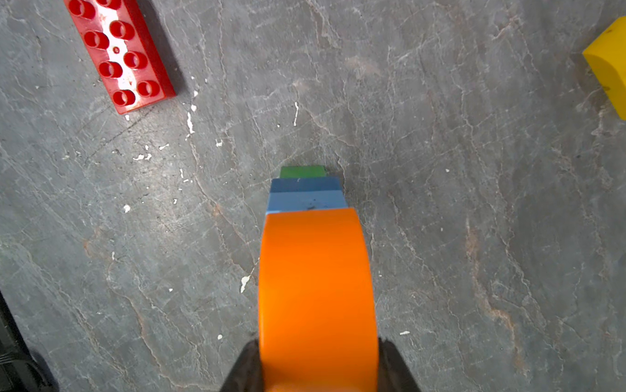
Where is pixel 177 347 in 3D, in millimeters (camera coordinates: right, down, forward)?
(-117, 122, 275)

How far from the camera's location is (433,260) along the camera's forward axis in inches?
10.25

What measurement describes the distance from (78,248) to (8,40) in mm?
136

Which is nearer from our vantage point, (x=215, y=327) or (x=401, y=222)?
(x=401, y=222)

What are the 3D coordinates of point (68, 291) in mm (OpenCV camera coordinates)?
(-193, 70, 252)

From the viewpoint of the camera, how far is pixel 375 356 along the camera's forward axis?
3.41 inches

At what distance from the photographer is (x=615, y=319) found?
29.2 centimetres

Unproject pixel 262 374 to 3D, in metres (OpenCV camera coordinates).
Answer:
(-0.013, 0.044, 0.085)

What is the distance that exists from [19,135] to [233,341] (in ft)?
0.697

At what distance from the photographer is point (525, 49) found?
0.685 ft

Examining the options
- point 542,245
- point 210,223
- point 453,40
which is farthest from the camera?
point 542,245

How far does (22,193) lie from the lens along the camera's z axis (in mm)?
225

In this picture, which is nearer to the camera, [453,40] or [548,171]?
[453,40]

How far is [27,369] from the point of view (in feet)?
0.890

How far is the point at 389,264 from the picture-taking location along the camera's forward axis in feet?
0.852

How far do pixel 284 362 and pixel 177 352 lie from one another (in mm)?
236

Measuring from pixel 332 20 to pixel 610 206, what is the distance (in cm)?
26.9

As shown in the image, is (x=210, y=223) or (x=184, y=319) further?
(x=184, y=319)

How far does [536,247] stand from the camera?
0.858 ft

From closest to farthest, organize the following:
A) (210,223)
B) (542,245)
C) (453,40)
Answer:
(453,40) → (210,223) → (542,245)

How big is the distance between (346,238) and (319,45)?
149 mm

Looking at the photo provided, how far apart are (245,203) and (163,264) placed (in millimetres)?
82

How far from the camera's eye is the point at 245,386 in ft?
0.249
